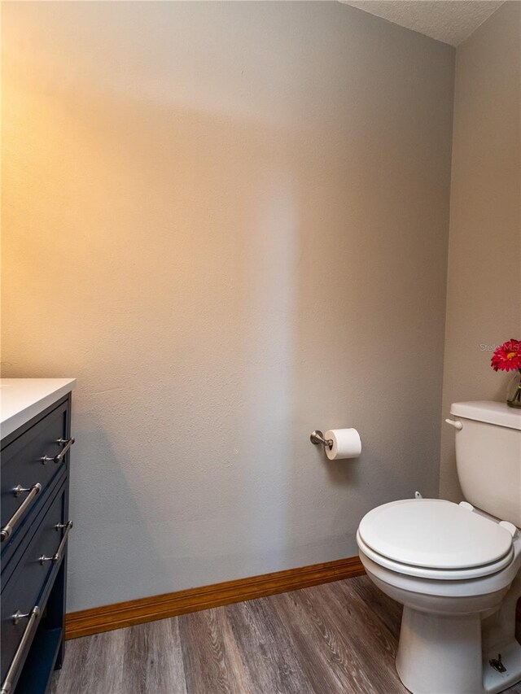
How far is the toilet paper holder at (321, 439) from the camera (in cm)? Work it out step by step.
Endpoints: (310, 435), (333, 443)
Actual span ≈ 10.3 cm
Span in pixels = √((333 − 310)² + (443 − 435)²) = 24 px
Focal length ≈ 350 px
Depth = focal length × actual span ÷ span in pixels = 350 × 10.3 ÷ 24 = 150.2 cm
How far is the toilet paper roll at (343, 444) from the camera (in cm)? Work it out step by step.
Endpoints: (325, 448), (361, 448)
Actual span ≈ 14.9 cm
Span in pixels = 361 − 325 = 36 px
Depth = focal length × actual span ÷ span in pixels = 350 × 14.9 ÷ 36 = 144.9 cm
